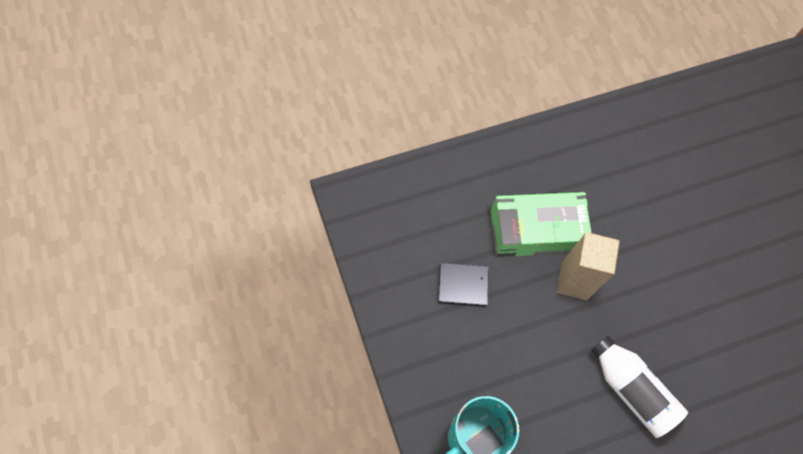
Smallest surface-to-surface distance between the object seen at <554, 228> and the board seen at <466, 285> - 2cm
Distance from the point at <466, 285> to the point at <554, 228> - 14cm
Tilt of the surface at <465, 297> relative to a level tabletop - 1 degree
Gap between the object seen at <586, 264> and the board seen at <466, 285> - 10cm
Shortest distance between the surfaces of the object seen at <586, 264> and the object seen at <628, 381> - 6cm
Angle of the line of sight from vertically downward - 21 degrees
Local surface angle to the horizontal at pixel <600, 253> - 0 degrees
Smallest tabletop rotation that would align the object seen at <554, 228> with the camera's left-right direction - 4 degrees
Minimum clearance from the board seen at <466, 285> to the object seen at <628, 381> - 15cm
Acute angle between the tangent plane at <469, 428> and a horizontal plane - 0 degrees
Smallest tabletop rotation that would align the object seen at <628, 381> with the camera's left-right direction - 52 degrees
